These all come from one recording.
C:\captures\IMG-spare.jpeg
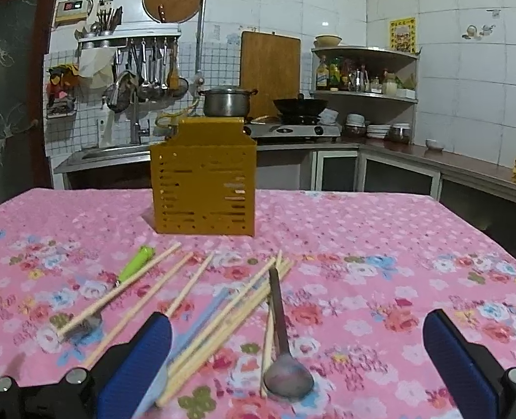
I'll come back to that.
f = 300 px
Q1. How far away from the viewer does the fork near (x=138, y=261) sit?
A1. 34.9 cm.

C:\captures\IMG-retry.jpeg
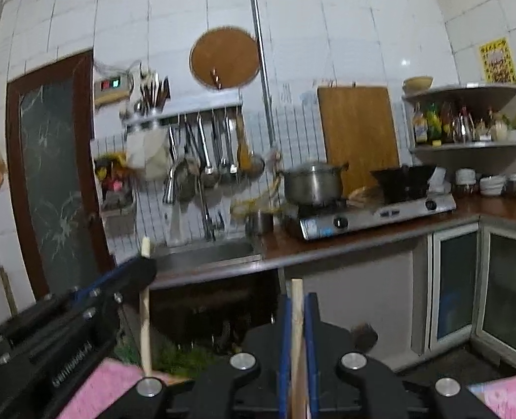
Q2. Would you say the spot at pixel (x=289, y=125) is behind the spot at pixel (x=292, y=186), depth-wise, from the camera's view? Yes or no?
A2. Yes.

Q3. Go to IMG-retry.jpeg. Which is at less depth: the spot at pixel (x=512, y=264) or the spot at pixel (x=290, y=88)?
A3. The spot at pixel (x=512, y=264).

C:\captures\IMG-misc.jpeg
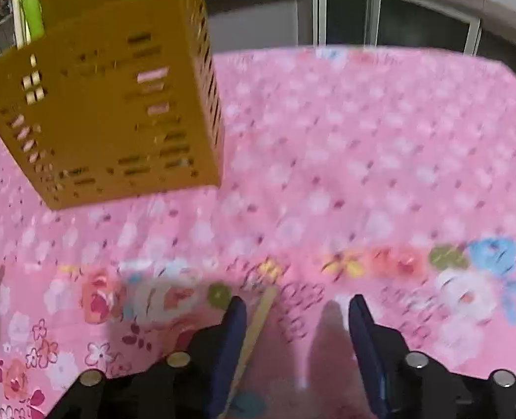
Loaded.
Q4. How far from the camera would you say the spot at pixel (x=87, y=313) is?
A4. 15.1 cm.

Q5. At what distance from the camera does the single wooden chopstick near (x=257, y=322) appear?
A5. 13.9 cm.

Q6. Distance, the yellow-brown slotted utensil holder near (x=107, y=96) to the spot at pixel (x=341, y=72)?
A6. 23.7 cm.

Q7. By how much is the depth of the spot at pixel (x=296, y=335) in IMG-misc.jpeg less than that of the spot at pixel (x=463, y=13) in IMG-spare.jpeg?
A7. 113.8 cm.

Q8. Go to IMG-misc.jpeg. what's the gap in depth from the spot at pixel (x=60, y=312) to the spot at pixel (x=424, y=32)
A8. 78.2 cm.

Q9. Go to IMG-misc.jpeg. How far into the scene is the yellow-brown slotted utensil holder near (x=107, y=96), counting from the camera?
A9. 14.5 cm.

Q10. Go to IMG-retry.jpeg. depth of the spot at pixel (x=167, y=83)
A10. 140.4 cm.

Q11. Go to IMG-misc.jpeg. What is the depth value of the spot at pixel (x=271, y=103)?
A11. 25.7 cm.

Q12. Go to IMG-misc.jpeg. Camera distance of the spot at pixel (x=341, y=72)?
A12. 28.9 cm.

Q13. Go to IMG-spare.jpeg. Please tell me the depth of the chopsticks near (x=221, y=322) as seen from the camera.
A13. 26.3 cm.

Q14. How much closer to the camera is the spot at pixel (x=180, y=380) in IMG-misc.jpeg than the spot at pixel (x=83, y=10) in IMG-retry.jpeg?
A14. 122.9 cm.

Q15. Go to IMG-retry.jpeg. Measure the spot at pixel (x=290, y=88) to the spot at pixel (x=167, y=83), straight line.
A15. 62.8 cm.

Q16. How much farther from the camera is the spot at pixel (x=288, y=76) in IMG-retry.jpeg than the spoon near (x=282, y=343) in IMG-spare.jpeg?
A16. 126.0 cm.

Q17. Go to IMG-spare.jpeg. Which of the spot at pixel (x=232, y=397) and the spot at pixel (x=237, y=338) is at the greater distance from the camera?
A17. The spot at pixel (x=237, y=338).

